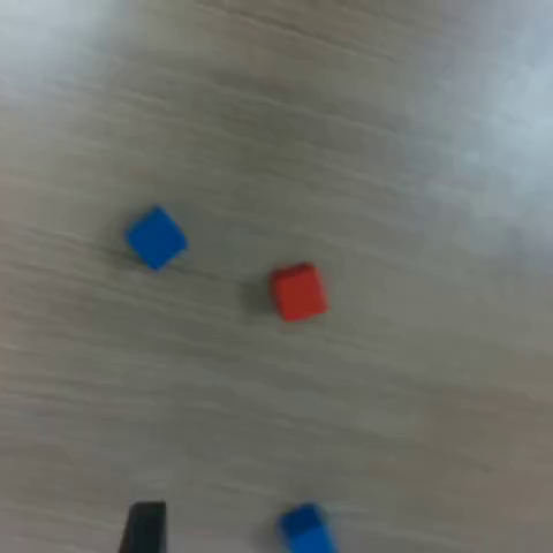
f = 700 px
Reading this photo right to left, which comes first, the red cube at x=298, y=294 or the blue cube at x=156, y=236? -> the red cube
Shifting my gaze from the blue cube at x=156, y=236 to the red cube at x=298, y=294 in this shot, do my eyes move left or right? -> right
